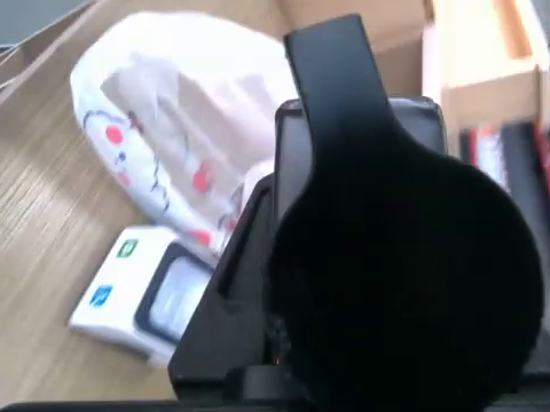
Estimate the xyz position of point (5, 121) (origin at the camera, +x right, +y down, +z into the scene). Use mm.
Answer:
(-194, -61, 286)

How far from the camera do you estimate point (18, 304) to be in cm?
28.3

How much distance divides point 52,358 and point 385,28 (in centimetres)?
70.1

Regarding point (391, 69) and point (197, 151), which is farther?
point (391, 69)

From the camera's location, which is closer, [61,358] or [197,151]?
[61,358]

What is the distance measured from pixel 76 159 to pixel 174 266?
4.76 inches

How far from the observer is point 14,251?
0.283 meters

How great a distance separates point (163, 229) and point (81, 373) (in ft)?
0.429

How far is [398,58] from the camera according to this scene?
68.7 cm

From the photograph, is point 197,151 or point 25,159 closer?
point 25,159

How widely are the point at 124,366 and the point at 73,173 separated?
0.176 m

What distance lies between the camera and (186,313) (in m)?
0.334

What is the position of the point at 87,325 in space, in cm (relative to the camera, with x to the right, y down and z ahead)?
(-14.4, 9.3, 30.3)

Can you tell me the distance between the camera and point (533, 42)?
26.91 inches

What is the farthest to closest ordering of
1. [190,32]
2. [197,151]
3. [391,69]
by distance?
1. [391,69]
2. [197,151]
3. [190,32]

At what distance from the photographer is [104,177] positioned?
34.9 centimetres

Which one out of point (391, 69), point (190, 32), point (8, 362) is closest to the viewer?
point (8, 362)

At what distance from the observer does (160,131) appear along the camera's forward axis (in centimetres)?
40.9

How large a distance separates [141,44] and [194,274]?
0.216 meters

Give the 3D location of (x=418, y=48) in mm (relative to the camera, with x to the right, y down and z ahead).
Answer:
(262, -288, 659)

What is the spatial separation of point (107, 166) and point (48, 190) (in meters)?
0.053

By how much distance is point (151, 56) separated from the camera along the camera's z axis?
37.1cm

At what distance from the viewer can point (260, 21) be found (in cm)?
61.1
